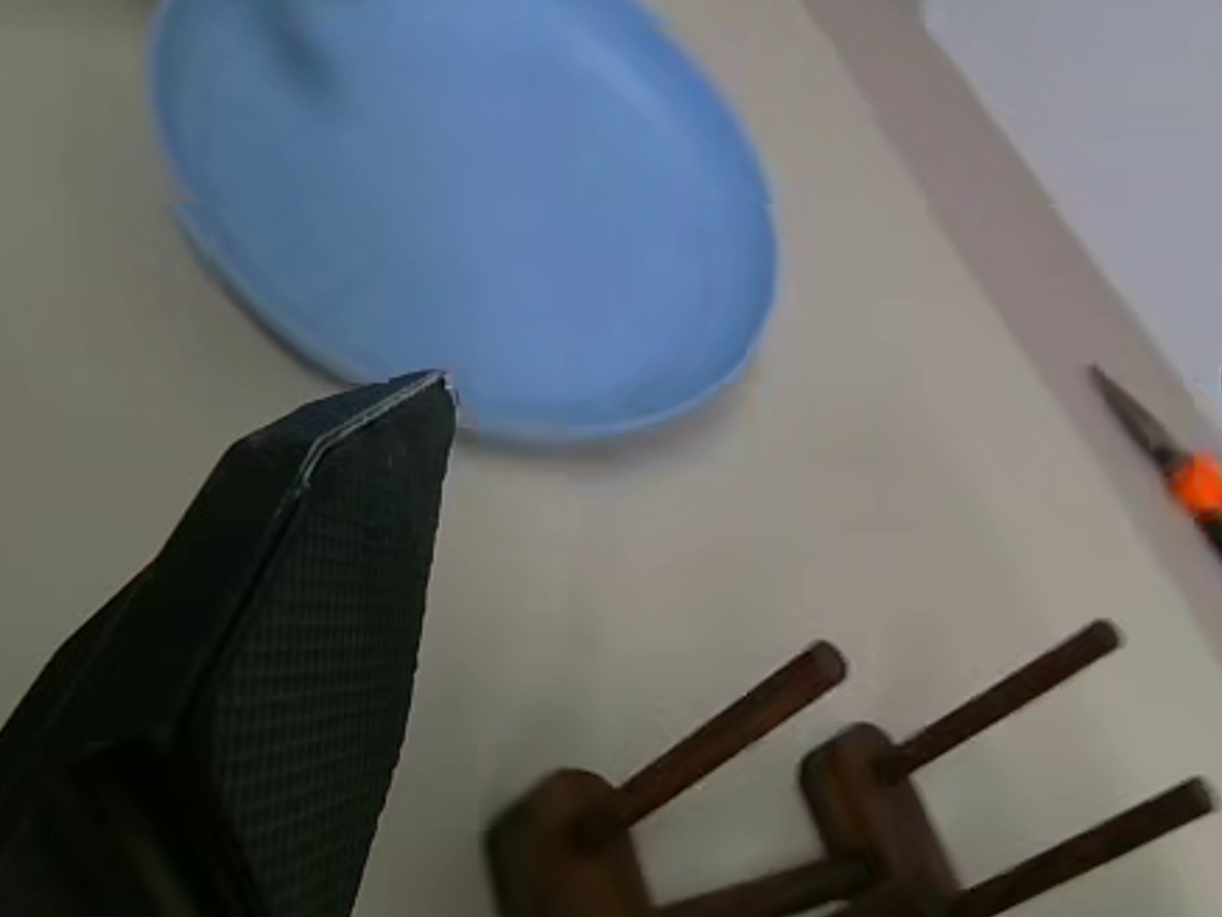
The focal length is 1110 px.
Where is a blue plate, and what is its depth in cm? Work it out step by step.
Position in the image: (451, 157)
Edges: (152, 45), (772, 293)
Size in the image = √((772 - 152)² + (293 - 45)²) = 668 px
True size ≈ 20.4 cm
Depth = focal length · true size / size in the image = 1110 · 20.4 / 668 = 33.9 cm
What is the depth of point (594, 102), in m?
0.419
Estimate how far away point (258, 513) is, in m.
0.069
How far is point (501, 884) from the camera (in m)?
0.217
